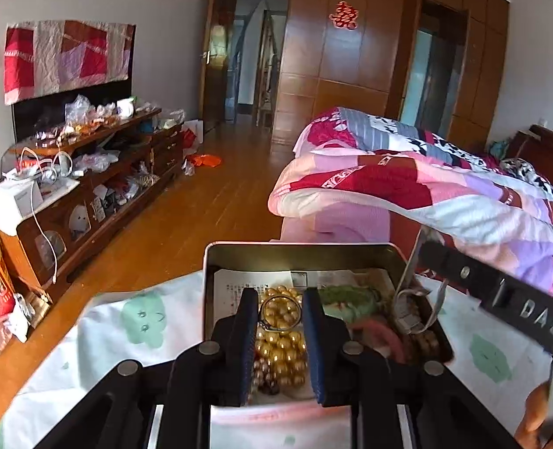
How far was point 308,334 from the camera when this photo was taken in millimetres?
94

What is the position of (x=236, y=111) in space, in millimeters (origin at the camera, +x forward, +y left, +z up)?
(3716, 597, 1671)

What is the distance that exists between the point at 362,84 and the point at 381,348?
9.419 feet

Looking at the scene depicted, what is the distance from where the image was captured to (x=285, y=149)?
2814 millimetres

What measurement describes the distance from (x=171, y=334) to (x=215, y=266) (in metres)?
0.079

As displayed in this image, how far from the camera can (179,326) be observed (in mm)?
211

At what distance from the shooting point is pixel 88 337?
0.175 meters

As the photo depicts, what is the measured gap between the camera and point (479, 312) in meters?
0.248

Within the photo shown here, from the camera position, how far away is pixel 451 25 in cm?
199.8

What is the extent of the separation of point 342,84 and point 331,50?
1.298 feet

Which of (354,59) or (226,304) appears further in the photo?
(354,59)

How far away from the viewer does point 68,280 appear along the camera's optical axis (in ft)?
2.839

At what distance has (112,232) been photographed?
1.167 metres

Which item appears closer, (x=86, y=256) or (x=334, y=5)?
(x=86, y=256)

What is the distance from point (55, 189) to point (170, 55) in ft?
5.842

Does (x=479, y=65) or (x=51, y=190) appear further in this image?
(x=479, y=65)

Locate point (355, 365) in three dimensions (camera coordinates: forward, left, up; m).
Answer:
(0.069, -0.023, -0.042)

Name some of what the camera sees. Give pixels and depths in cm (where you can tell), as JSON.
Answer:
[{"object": "open metal tin", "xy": [301, 251], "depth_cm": 26.1}, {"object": "thin silver ring", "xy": [280, 312]}, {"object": "pink cord", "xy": [383, 334]}, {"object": "cluttered wooden TV cabinet", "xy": [100, 170], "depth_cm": 99.4}, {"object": "patchwork quilt", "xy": [429, 188], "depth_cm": 65.2}]
